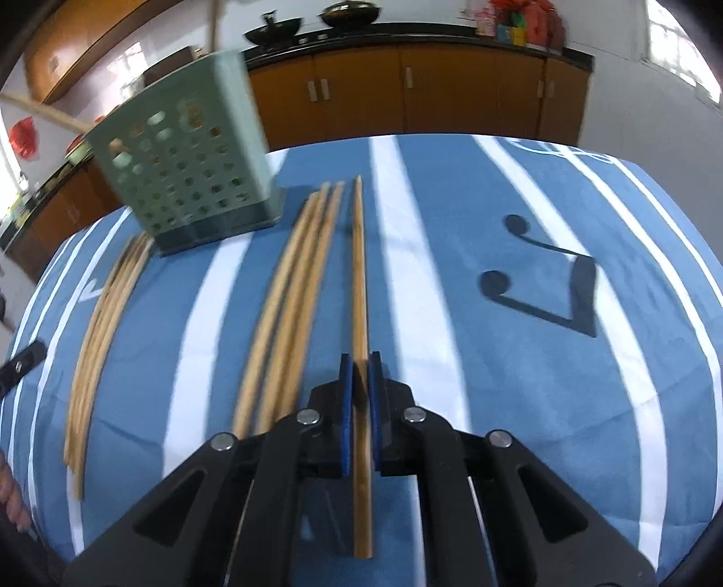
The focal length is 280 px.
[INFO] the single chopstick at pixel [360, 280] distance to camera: 0.160m
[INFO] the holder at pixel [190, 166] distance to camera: 0.156m
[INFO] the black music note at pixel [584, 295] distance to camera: 0.137m
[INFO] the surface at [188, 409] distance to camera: 0.124m
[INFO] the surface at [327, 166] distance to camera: 0.263m
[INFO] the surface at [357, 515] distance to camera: 0.085m
